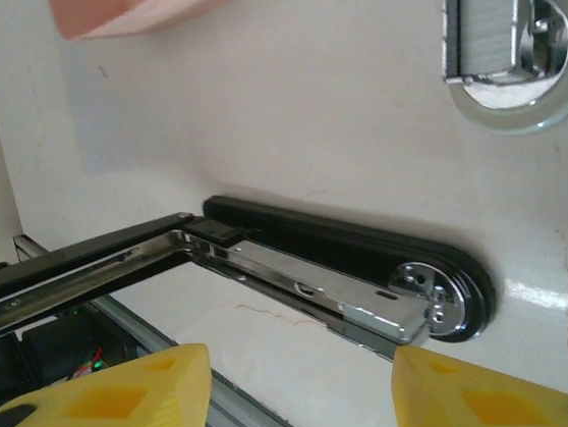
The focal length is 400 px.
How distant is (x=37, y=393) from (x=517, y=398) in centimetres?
8.2

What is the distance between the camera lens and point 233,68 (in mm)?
196

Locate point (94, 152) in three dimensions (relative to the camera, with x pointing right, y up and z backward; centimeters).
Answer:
(-16.1, 5.2, -34.4)

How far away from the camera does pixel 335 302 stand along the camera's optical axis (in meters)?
0.14

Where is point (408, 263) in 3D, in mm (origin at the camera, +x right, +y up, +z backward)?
(44, -18, -140)

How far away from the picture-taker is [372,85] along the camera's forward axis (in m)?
0.14

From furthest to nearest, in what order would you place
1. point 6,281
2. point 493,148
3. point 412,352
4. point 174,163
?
point 174,163, point 6,281, point 493,148, point 412,352

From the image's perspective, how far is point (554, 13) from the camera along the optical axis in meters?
0.10

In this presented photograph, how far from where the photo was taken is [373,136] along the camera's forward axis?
15.0 centimetres

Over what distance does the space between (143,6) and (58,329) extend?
0.38 m

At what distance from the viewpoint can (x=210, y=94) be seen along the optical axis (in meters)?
0.21

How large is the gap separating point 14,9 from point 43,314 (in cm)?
36.8

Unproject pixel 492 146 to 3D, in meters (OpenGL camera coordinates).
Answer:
(0.064, 0.021, -0.121)

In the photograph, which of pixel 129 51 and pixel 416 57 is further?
pixel 129 51

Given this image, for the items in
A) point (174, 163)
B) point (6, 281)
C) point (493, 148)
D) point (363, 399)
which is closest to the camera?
point (493, 148)

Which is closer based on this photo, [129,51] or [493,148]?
[493,148]

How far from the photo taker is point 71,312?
1.459ft

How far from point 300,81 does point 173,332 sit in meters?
0.23

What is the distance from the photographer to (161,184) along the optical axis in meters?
0.27

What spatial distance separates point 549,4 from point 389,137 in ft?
0.20

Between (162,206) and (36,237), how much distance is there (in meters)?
0.39

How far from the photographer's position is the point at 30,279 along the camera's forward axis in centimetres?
17.0

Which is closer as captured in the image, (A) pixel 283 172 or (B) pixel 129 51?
(A) pixel 283 172
